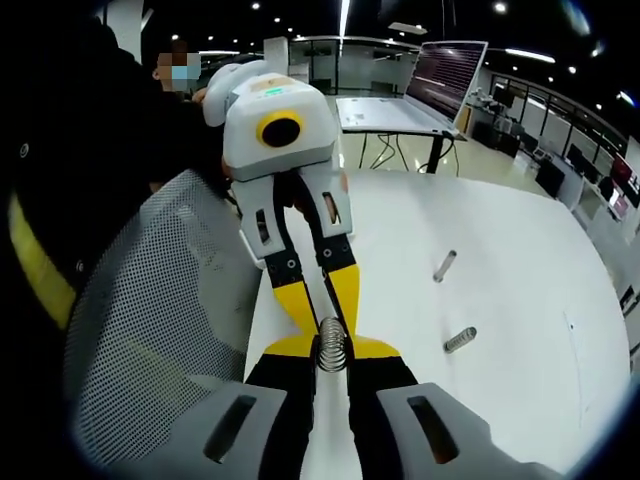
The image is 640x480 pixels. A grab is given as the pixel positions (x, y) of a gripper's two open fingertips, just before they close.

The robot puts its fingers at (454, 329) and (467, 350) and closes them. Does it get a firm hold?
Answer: Yes

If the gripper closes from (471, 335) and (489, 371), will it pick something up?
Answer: No

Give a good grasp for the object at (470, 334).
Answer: [[454, 322], [463, 359]]

